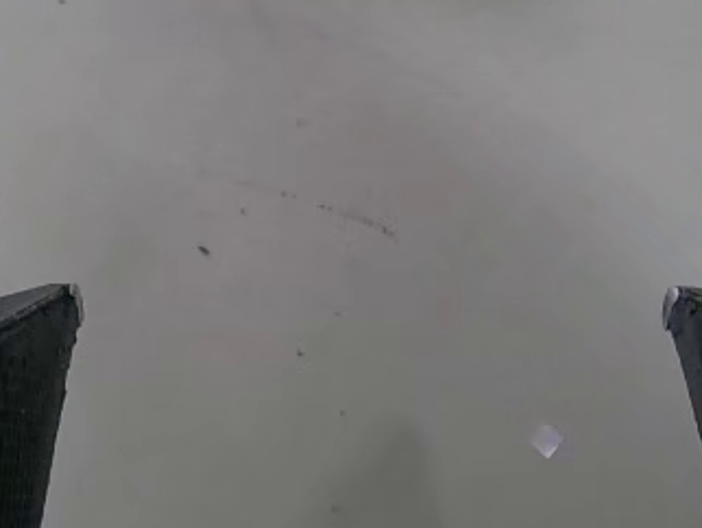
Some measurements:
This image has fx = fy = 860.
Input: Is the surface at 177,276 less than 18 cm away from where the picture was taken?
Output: Yes
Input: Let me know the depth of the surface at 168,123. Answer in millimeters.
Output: 141 mm
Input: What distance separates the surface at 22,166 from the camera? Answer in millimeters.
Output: 132 mm
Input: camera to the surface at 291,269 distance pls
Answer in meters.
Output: 0.136 m
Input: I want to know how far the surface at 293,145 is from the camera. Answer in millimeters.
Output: 146 mm
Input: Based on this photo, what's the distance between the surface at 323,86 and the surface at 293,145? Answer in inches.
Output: 0.5 in
